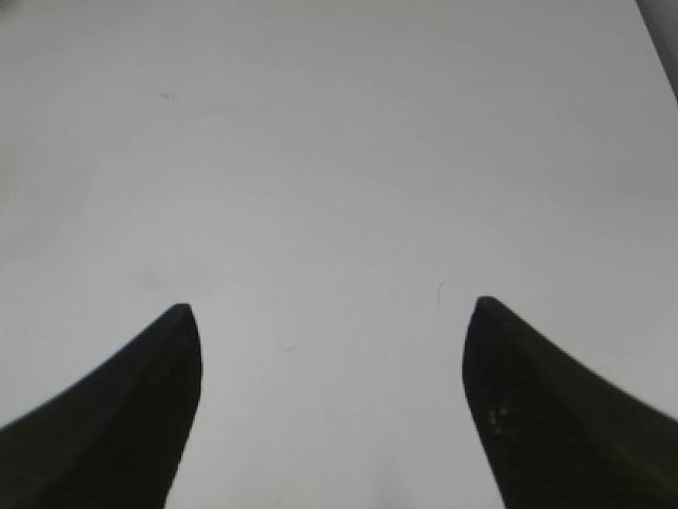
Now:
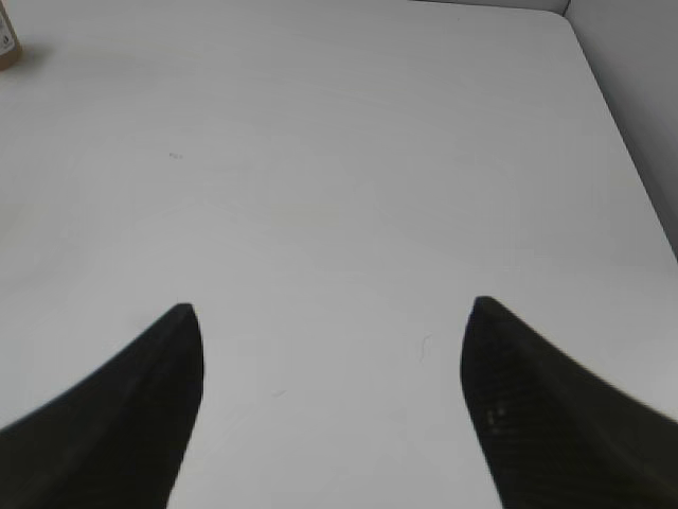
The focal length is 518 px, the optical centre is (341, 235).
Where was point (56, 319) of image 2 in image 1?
[55, 275]
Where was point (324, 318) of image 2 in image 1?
[334, 261]
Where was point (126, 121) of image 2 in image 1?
[108, 51]
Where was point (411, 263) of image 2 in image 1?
[425, 197]
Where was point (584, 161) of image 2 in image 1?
[616, 70]
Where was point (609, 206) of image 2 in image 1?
[643, 121]
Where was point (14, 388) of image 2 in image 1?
[19, 348]
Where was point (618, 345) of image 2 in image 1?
[648, 275]
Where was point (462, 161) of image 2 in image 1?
[480, 78]
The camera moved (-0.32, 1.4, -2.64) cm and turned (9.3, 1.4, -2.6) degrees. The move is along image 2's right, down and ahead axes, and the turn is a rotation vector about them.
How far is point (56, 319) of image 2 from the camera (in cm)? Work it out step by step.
In image 1: (55, 275)
Lens distortion: small
Corrected for the turn = (55, 275) rotated by (-9.3, -1.4, 2.6) degrees = (27, 349)
Disparity in y = 349 - 319 = 30 px
Pixels from centre = 349 - 235 = 114 px
Depth = (focal length · move down - pixels from centre · move ahead) / disparity = (518 · 1.4 - 114 · (-2.64)) / 30 = (725.2 - (-300.96)) / 30 = 1026.16 / 30 = 34.2 cm
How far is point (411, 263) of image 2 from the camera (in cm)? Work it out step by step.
In image 1: (425, 197)
Lens distortion: small
Corrected for the turn = (425, 197) rotated by (-9.3, -1.4, 2.6) degrees = (412, 285)
Disparity in y = 285 - 263 = 22 px
Pixels from centre = 285 - 235 = 50 px
Depth = (focal length · move down - pixels from centre · move ahead) / disparity = (518 · 1.4 - 50 · (-2.64)) / 22 = (725.2 - (-132)) / 22 = 857.2 / 22 = 39.0 cm
